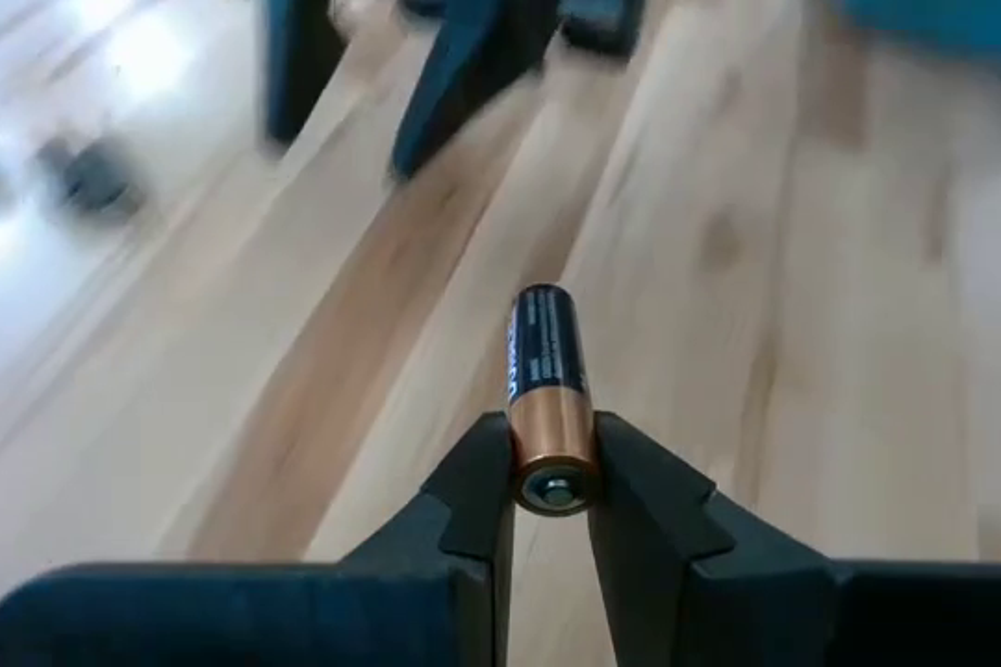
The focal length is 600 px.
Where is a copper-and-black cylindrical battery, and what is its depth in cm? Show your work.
Position in the image: (545, 393)
Endpoints: (509, 405), (588, 395)
Size in the image = √((588 − 509)² + (405 − 395)²) = 80 px
True size ≈ 1.3 cm
Depth = focal length × true size / size in the image = 600 × 1.3 / 80 = 9.8 cm
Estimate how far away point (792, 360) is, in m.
0.255
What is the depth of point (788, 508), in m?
0.221
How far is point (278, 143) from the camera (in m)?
0.222
